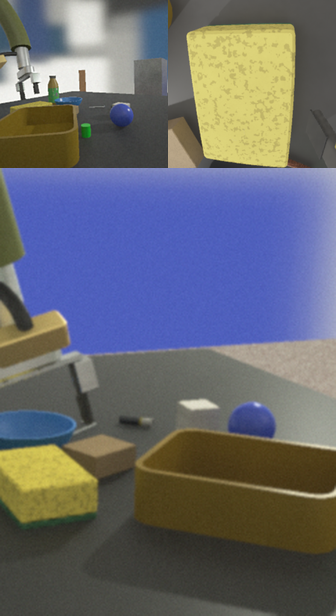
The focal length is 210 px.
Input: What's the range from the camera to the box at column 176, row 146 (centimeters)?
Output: Looks like 19.9cm.
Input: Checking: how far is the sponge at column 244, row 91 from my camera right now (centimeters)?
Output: Maybe 14.4cm.
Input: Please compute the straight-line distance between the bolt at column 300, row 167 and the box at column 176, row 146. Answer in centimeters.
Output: Around 12.9cm, point to point.
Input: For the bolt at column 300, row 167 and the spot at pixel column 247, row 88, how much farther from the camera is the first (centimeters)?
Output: By about 5.8cm.
